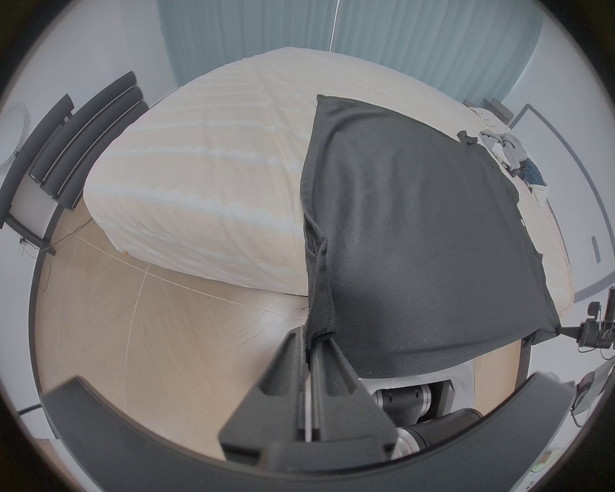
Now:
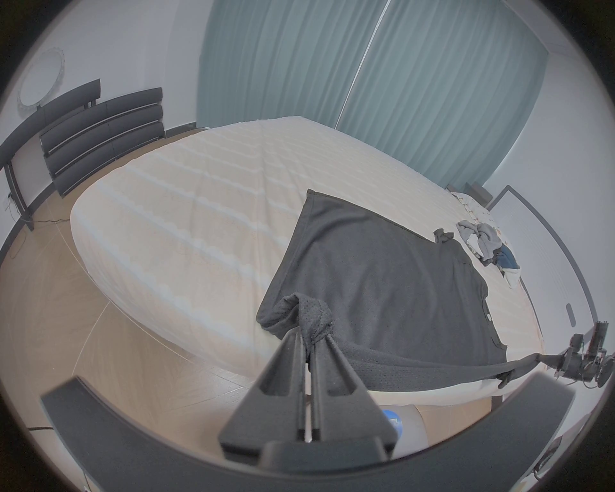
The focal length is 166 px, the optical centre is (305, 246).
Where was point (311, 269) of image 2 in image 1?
[339, 152]
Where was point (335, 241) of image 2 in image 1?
[358, 130]
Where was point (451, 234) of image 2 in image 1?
[475, 139]
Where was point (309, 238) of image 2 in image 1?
[330, 129]
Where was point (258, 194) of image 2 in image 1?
[267, 105]
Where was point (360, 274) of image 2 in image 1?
[391, 157]
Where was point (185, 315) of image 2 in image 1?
[217, 213]
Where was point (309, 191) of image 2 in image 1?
[319, 96]
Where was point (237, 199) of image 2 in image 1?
[247, 113]
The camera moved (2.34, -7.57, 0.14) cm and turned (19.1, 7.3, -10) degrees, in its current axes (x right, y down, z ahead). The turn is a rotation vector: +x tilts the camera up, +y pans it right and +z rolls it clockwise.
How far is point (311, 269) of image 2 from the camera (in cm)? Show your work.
Match in image 1: (339, 152)
Lens distortion: too large to triangulate
Depth by eye ≈ 23.1 cm
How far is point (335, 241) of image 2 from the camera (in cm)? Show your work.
Match in image 1: (358, 130)
Lens distortion: too large to triangulate
Depth by eye ≈ 27.9 cm
